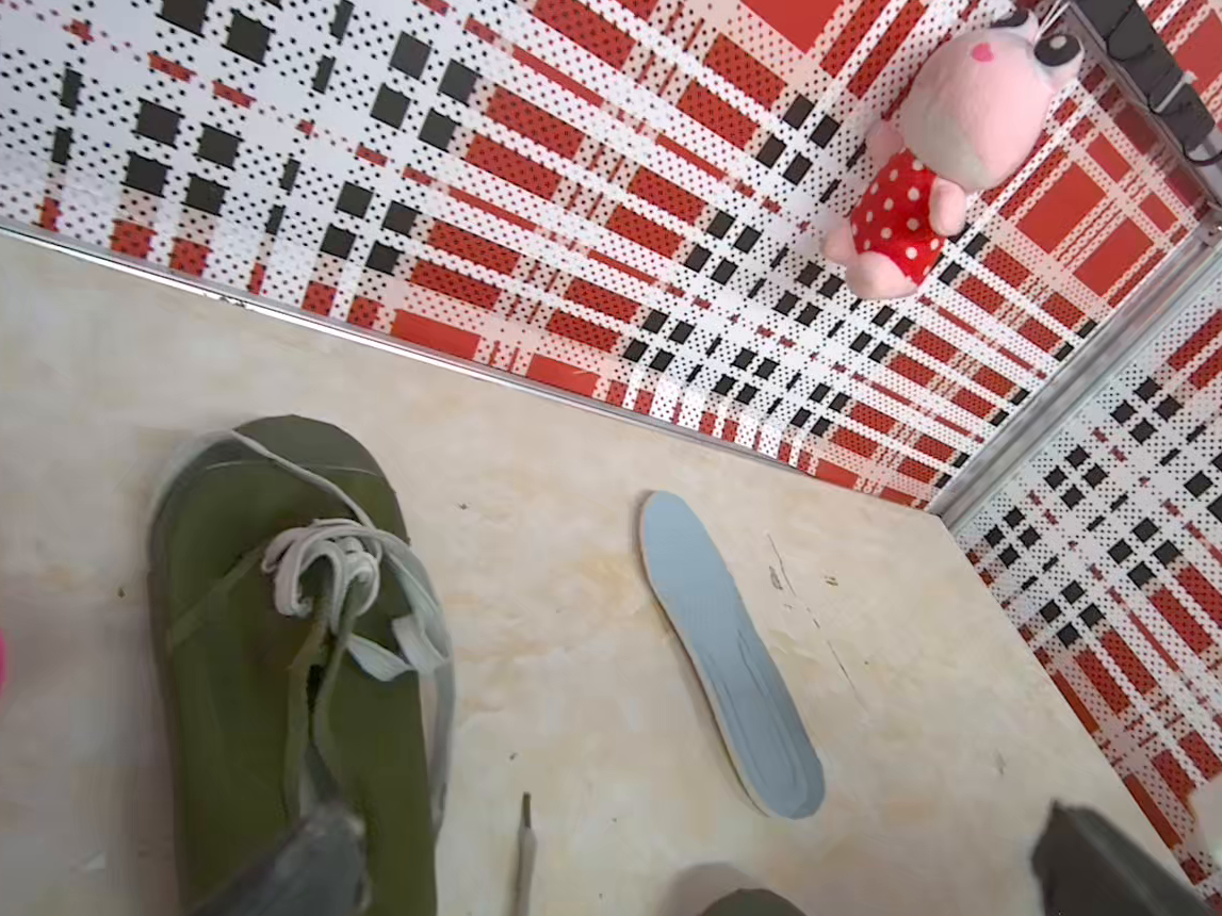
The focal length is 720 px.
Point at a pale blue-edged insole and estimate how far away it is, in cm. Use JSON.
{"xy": [772, 754], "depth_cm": 43.2}
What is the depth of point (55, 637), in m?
0.268
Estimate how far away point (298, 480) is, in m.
0.324
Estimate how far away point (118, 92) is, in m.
0.400
